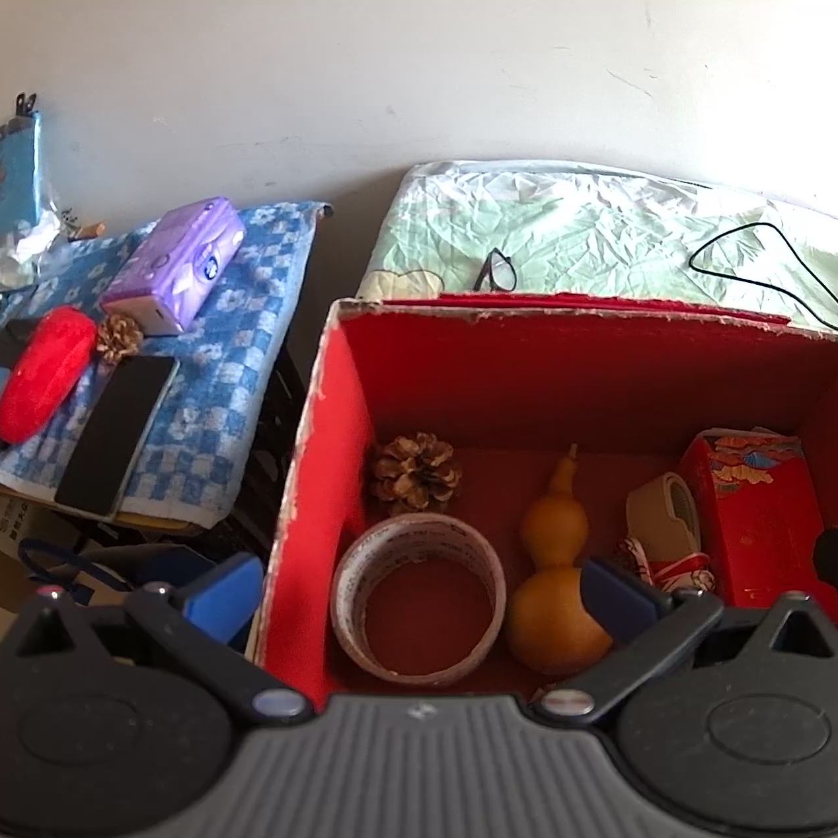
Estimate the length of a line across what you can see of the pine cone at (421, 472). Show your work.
True size ~ 5.2 cm
Edge pixels: (369, 477), (458, 469)
Size in pixels = sqrt((458 - 369)**2 + (477 - 469)**2) = 89 px
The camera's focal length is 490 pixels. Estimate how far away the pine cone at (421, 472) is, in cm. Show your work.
Depth = focal length * true size / size in pixels = 490 * 5.2 / 89 = 28.6 cm
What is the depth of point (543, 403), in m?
0.278
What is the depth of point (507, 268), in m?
0.423
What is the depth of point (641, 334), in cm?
22.3
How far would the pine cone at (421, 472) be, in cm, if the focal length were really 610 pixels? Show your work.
Depth = focal length * true size / size in pixels = 610 * 5.2 / 89 = 35.6 cm
